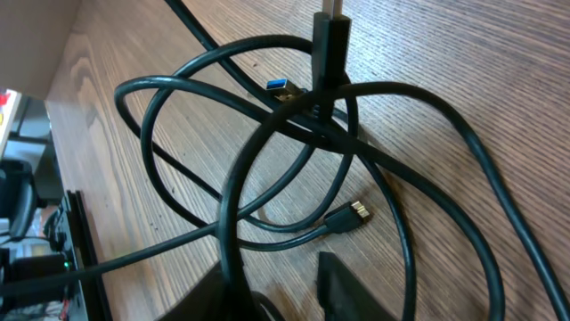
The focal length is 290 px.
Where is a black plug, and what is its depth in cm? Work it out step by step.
Position in the image: (347, 218)
Edges: (329, 228), (364, 208)
Apparent span = √((364 − 329)² + (228 − 208)²) = 40 px
Physical span ≈ 2.6 cm
Depth = focal length × physical span ÷ apparent span = 290 × 2.6 ÷ 40 = 18.9 cm
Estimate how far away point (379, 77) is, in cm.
18.6
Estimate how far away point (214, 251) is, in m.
0.261
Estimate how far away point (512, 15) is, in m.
0.147
